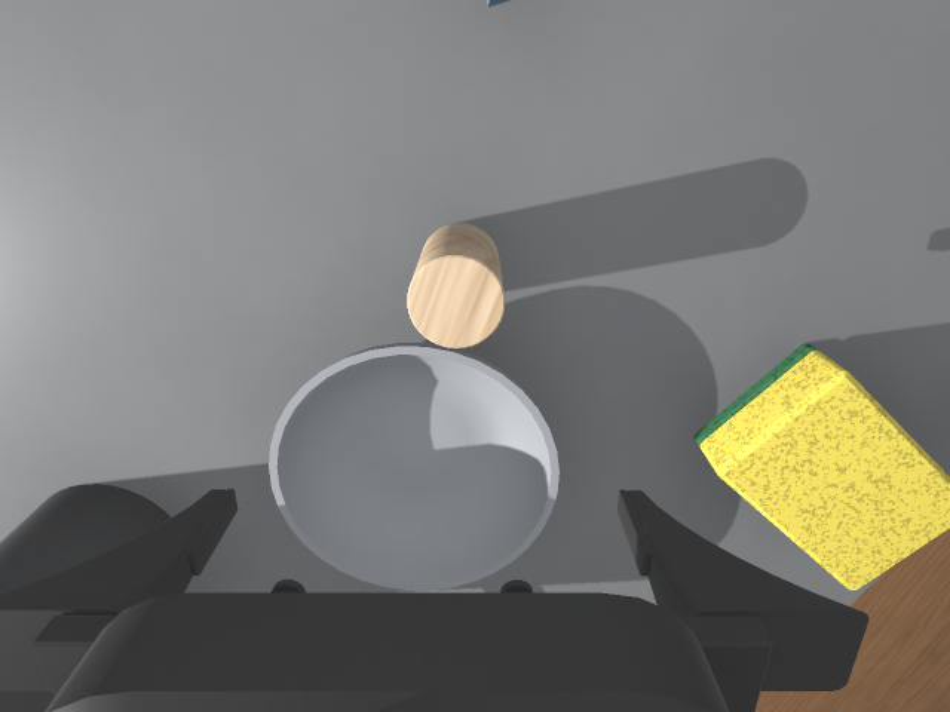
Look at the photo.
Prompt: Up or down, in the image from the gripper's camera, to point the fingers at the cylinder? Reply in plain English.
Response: Shift up.

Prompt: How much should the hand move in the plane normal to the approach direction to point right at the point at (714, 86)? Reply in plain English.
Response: Shift 9.0 centimetres to the right and 9.1 centimetres up.

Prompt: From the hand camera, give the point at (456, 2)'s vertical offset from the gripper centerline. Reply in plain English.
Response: About 11.5 centimetres up.

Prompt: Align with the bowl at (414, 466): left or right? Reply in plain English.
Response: Easy: left.

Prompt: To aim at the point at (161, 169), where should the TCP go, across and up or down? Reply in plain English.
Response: Just 9.6 centimetres to the left and 6.5 centimetres up.

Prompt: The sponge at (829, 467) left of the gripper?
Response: No.

